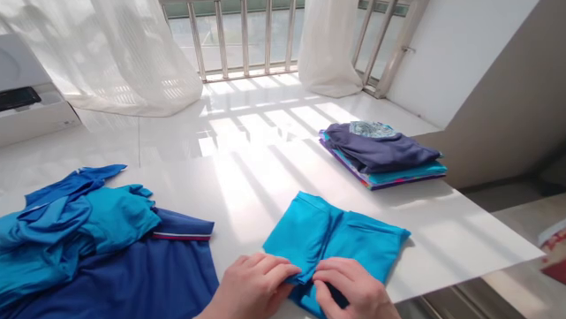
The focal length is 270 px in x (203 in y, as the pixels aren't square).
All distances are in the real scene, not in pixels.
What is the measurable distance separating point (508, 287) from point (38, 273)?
0.950 meters

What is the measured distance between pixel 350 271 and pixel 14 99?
47.06 inches

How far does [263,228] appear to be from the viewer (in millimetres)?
508

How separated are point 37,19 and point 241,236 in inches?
41.19

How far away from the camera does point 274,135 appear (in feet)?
2.868

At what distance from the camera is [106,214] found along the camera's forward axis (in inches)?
17.57

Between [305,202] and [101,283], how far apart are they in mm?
366

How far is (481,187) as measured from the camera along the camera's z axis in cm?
137.1

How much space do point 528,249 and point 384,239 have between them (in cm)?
22.9

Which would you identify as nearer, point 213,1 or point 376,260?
point 376,260

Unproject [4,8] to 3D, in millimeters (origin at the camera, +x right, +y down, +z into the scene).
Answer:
(-829, -593, 645)

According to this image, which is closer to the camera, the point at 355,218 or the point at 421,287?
the point at 421,287

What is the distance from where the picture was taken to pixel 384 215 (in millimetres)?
553

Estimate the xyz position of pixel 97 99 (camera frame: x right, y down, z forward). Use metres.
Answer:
(-0.751, -0.317, 0.982)

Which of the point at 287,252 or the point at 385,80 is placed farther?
the point at 385,80

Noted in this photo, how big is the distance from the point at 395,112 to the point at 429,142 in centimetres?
18.7

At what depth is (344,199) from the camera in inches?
22.78

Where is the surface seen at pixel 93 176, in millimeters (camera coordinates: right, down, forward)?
(-422, 52, 560)

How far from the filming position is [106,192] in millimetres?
494

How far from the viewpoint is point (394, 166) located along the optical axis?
1.868ft

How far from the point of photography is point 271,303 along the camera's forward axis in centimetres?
38.0
